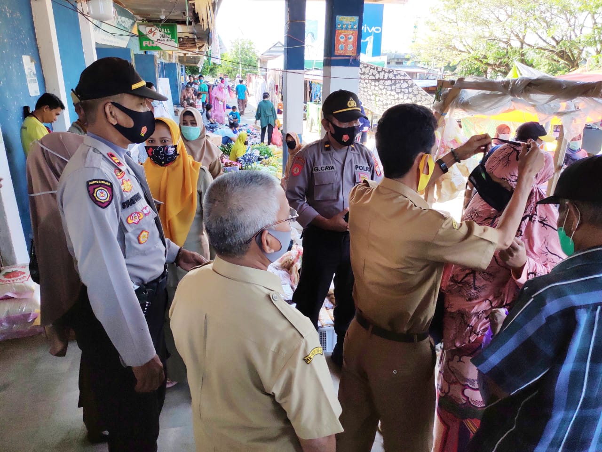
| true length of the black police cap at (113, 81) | 10 in |
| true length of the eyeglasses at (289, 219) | 6 in |
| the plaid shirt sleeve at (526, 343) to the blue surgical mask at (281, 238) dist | 22 in |
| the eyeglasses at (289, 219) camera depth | 43 in |
